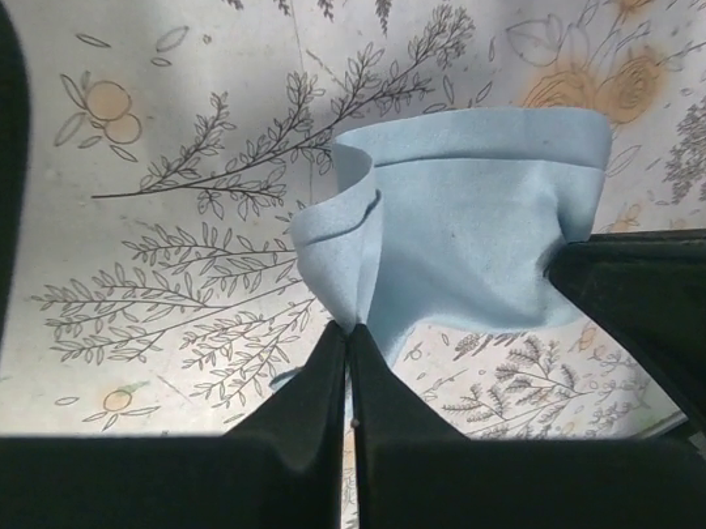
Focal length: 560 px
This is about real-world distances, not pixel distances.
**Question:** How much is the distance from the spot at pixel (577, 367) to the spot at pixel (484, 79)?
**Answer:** 7.1 inches

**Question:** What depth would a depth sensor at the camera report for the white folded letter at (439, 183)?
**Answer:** I don't see a white folded letter.

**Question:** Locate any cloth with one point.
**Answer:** (468, 203)

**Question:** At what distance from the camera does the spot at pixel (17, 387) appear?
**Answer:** 6.3 inches

